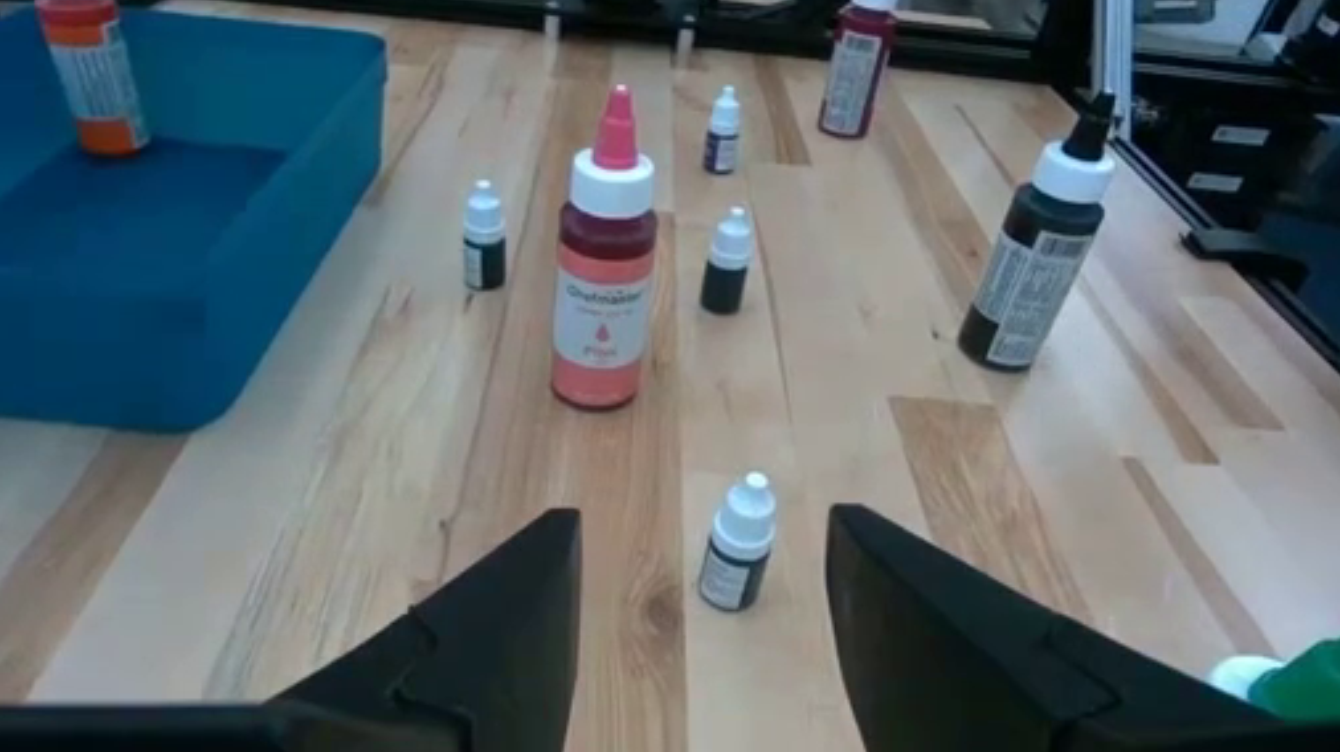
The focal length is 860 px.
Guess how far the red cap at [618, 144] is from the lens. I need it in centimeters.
28.2 centimeters
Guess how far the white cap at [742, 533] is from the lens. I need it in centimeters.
25.1 centimeters
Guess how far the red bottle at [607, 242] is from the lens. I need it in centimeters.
29.2 centimeters
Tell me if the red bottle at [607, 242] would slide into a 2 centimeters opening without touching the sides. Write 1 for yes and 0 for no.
0
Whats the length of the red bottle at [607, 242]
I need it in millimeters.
118 millimeters
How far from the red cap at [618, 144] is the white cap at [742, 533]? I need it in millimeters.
132 millimeters
